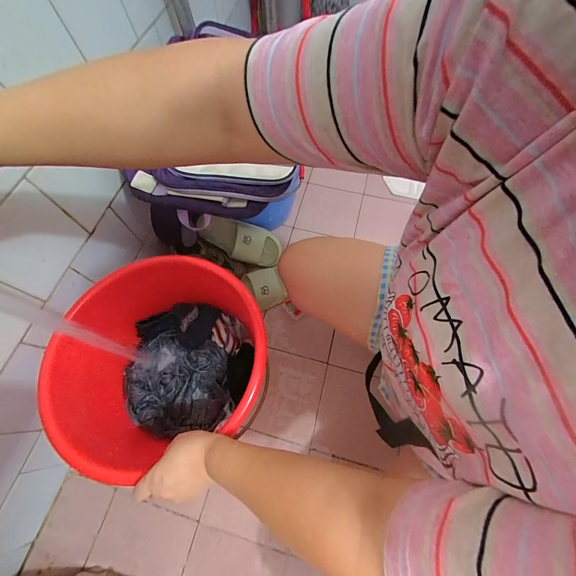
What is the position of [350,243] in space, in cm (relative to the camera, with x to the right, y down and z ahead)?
(12.5, -8.9, 56.2)

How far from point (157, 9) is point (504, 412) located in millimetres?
856

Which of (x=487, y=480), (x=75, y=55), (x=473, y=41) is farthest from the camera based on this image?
(x=75, y=55)

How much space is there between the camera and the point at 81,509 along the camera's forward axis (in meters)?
0.61

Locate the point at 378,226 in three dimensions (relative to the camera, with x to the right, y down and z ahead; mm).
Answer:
(297, -201, 920)

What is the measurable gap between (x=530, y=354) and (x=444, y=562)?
130 millimetres

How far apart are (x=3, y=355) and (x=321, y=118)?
0.61 m

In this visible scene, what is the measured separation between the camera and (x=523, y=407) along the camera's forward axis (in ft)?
0.52

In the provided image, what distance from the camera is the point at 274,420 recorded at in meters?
0.69

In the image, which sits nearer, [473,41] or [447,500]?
[473,41]

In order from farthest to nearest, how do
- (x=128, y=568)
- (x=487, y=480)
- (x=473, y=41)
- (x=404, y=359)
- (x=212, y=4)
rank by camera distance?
(x=212, y=4), (x=128, y=568), (x=404, y=359), (x=487, y=480), (x=473, y=41)

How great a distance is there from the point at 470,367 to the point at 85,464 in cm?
47.8

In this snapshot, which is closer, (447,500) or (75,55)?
(447,500)

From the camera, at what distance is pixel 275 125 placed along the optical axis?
213 mm

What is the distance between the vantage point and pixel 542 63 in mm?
140

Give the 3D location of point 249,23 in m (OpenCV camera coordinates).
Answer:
(-0.152, -1.037, 1.100)

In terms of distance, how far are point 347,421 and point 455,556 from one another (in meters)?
0.56

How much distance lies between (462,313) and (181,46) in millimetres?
290

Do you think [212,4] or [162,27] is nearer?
[162,27]

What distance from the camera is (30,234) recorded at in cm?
45.7

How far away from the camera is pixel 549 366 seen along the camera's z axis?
16.0cm

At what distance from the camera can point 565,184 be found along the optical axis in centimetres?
15.6

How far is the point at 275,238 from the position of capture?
83.2cm
